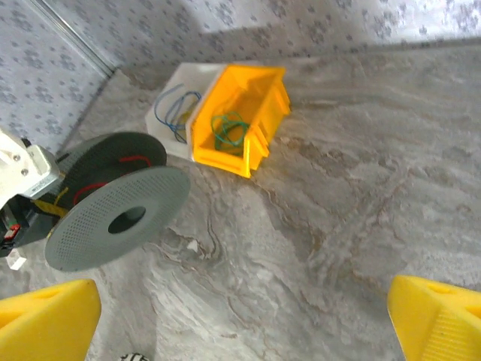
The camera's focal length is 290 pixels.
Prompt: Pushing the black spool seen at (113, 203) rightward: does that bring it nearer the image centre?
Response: Yes

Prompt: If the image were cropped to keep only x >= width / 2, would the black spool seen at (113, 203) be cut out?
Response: Yes

